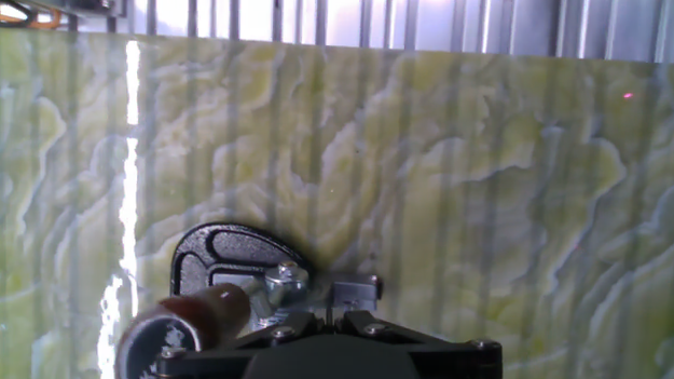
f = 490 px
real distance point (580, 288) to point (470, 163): 15 centimetres.
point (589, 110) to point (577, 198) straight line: 7 centimetres.
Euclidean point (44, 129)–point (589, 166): 51 centimetres.
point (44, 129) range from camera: 48 centimetres.
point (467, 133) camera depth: 43 centimetres.
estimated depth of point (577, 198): 42 centimetres.
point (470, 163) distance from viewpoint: 43 centimetres.
